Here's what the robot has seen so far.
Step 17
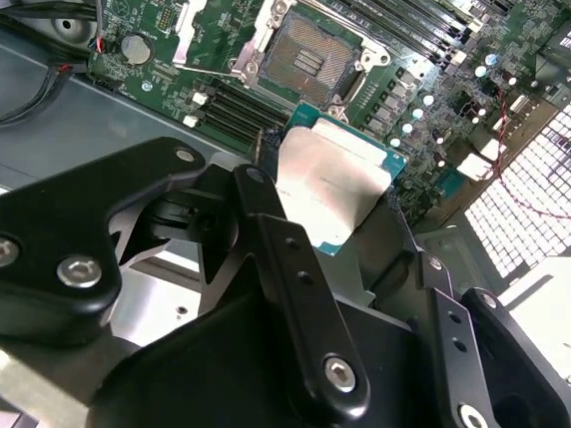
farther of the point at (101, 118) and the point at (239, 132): the point at (239, 132)
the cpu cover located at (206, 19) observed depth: 11 inches
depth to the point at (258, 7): 10 inches
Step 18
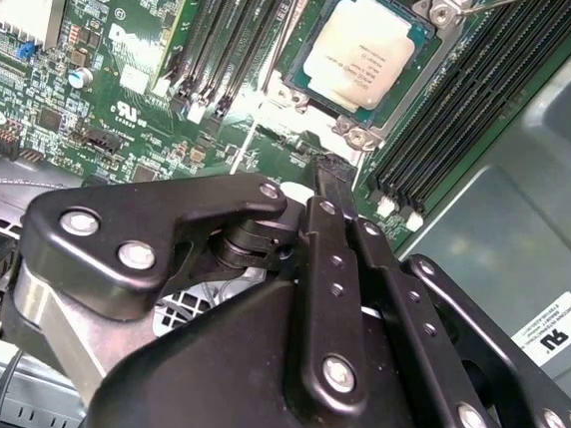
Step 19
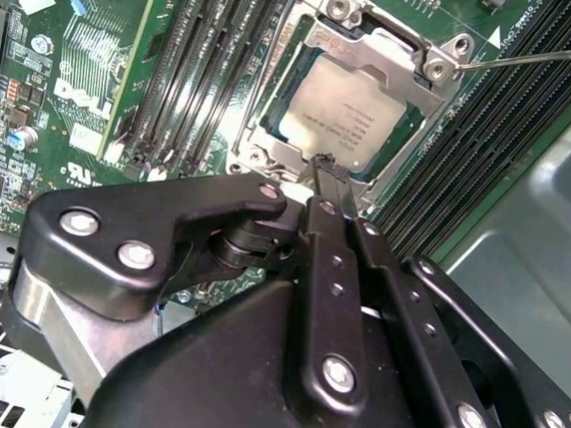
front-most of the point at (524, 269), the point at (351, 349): the point at (351, 349)
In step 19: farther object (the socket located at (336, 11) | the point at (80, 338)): the socket located at (336, 11)
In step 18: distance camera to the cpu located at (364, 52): 7 inches
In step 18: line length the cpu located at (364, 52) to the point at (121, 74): 5 inches
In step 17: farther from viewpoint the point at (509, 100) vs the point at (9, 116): the point at (509, 100)
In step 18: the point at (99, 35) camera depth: 8 inches
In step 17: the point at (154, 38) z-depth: 11 inches
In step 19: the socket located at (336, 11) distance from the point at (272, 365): 5 inches
